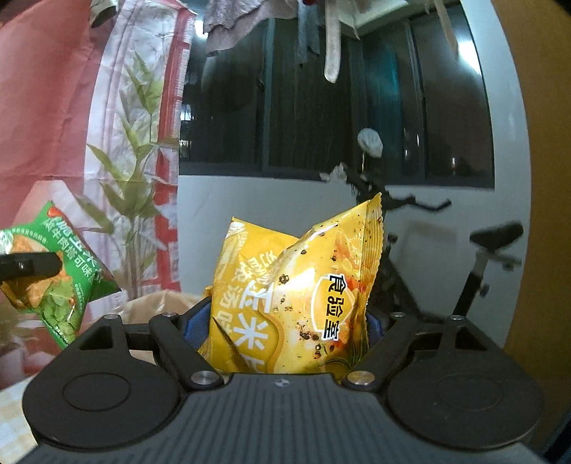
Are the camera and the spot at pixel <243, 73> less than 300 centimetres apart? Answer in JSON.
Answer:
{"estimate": true}
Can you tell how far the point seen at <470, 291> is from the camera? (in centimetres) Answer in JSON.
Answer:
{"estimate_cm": 83.0}
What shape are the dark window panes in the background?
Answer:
Tall rectangles
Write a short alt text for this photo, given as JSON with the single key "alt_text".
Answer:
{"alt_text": "A gripper holds up a crinkled, shiny packet in a room with dark window panes and a plant-patterned hanging cloth."}
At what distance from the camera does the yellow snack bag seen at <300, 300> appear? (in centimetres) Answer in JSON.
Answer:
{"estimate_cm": 10.2}
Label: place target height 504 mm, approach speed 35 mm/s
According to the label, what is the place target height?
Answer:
The place target height is 504 mm.
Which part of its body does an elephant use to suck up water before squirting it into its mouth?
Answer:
Its trunk
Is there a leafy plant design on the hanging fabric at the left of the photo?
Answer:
Yes, there is.
